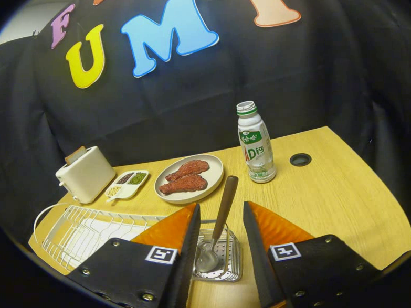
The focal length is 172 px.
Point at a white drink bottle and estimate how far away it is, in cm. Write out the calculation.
Pixel: (256, 143)
Edge pixels: (241, 146), (270, 138)
Span in pixels = √((270 - 241)² + (146 - 138)²) = 30 px
True span ≈ 5.7 cm
Depth = focal length × true span / span in pixels = 172 × 5.7 / 30 = 32.7 cm
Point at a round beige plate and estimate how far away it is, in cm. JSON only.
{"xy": [214, 173], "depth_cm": 44.5}
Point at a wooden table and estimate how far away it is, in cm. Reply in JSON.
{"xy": [341, 203], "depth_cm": 22.4}
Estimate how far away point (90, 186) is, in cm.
48.0
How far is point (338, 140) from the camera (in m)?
0.39
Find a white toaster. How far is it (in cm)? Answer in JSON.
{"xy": [86, 175], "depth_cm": 47.2}
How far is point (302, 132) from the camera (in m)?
0.50
